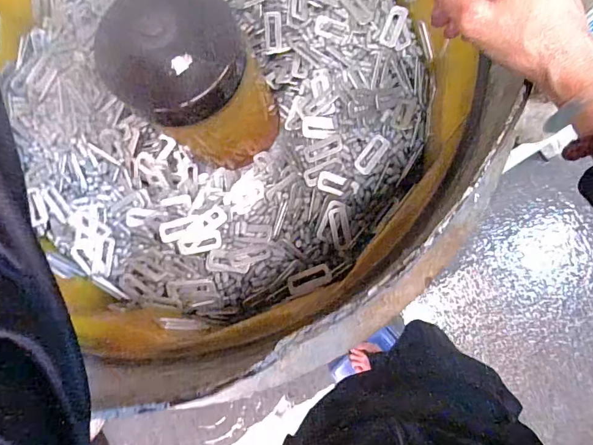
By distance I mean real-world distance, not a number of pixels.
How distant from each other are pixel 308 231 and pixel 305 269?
0.05 meters

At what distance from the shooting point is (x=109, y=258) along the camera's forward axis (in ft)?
2.04

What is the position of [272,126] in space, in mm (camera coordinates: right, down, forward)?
(-39, -158, 688)

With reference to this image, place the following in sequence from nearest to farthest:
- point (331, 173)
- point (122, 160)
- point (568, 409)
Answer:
1. point (331, 173)
2. point (122, 160)
3. point (568, 409)

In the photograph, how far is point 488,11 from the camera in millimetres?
237

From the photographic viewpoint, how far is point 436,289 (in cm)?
146.5

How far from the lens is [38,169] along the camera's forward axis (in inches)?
26.01

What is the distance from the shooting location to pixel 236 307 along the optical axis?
591 mm

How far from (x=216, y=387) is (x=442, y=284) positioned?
132.3 cm

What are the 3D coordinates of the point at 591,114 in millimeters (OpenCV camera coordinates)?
(173, -64, 233)

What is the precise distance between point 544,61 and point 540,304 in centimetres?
144.6

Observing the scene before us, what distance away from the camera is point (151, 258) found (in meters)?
0.62

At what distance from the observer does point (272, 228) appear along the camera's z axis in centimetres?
58.9

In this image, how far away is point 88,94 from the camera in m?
0.65

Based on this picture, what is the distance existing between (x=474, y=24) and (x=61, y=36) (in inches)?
25.88

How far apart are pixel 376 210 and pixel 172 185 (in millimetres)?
319

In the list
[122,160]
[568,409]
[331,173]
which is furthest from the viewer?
[568,409]

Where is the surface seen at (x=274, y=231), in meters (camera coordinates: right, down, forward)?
(-0.030, 0.012, 0.590)

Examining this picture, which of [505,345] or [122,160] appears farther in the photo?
[505,345]

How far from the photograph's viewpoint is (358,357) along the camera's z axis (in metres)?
1.26

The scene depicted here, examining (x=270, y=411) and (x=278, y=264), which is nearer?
(x=278, y=264)

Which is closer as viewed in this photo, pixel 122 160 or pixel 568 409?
pixel 122 160

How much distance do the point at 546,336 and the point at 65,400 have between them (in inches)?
62.65
